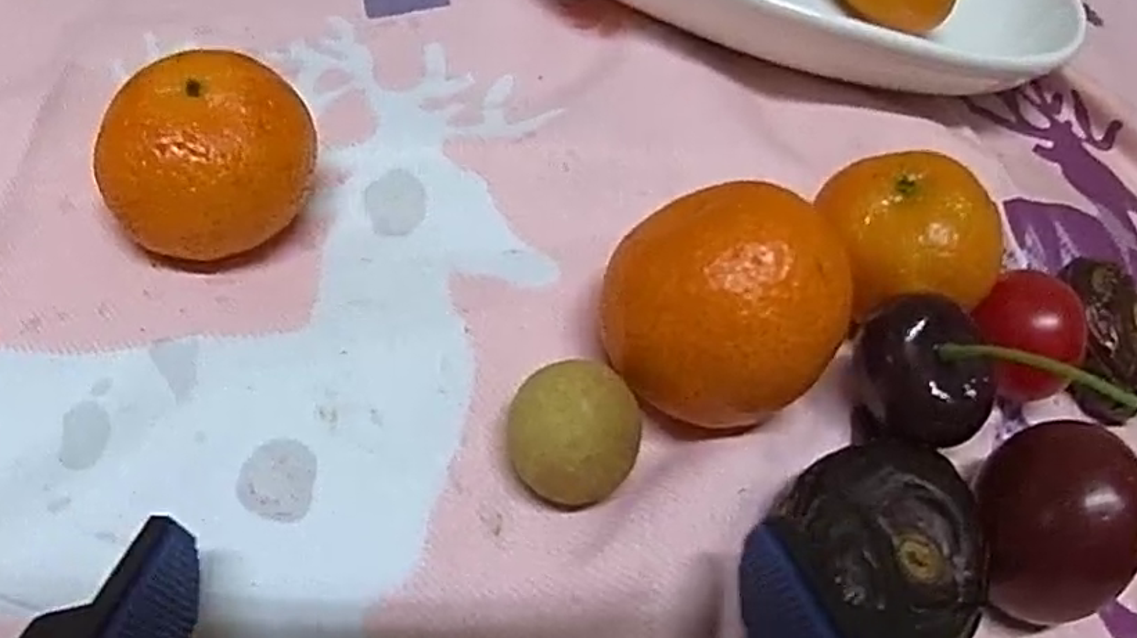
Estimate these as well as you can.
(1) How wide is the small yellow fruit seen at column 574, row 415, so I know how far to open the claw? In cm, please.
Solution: Maybe 2.2 centimeters.
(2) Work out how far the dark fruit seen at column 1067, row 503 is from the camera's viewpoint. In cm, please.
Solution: Around 11.6 centimeters.
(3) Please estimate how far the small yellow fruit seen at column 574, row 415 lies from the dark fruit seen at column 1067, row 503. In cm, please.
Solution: 8.8 centimeters or so.
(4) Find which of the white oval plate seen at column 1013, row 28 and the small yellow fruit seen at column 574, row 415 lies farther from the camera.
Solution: The white oval plate, by depth.
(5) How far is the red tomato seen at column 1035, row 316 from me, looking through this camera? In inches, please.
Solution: That's 5.8 inches.
